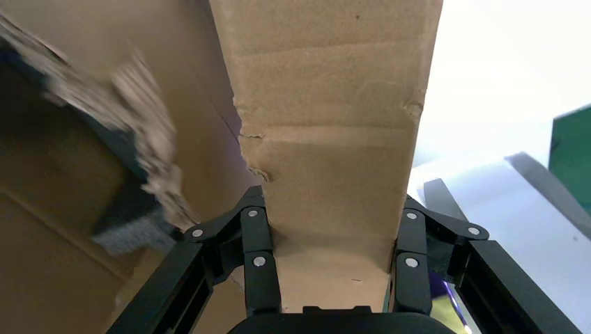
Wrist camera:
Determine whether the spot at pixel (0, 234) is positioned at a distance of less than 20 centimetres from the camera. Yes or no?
No
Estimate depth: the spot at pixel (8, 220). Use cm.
28.0 centimetres
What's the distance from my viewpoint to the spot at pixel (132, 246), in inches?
13.7 inches
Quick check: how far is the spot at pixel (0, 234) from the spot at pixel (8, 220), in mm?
14 millimetres
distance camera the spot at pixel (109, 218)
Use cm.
34.7 centimetres
